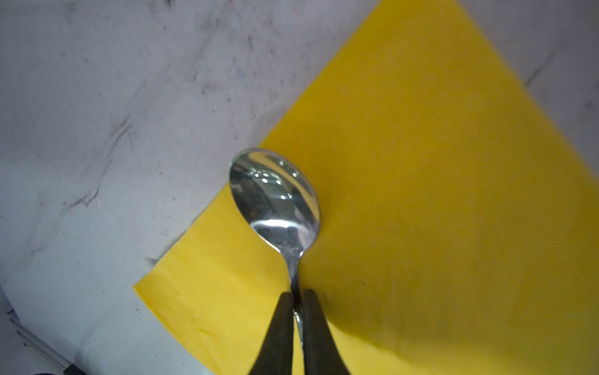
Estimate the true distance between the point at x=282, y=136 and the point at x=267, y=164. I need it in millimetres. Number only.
15
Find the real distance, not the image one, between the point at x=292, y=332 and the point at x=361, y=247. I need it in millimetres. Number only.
38
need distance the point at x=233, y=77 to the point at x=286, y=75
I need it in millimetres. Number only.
22
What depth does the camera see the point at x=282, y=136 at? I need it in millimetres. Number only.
78
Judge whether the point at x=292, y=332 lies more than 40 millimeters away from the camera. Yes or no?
yes
